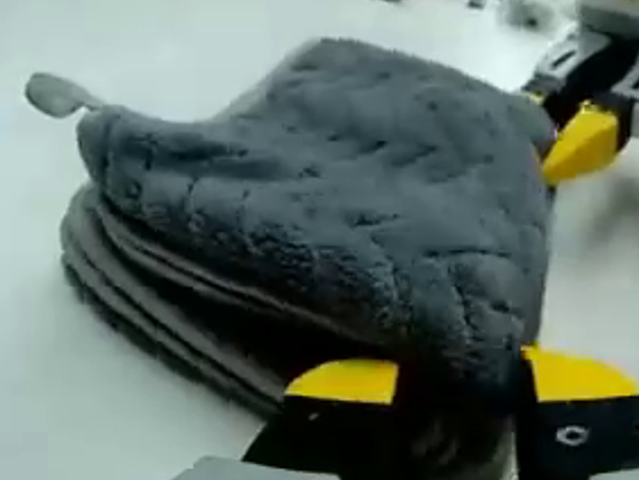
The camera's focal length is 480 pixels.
I want the one farther from the camera, the surface at (358, 35) or the folded grey towel at (337, 199). surface at (358, 35)
What's the distance to the surface at (251, 71) from the camera position (millimeters)? Leave out the unit. 423
Which of these is closer to the viewer: the surface at (114, 60) or the surface at (358, 85)? surface at (358, 85)
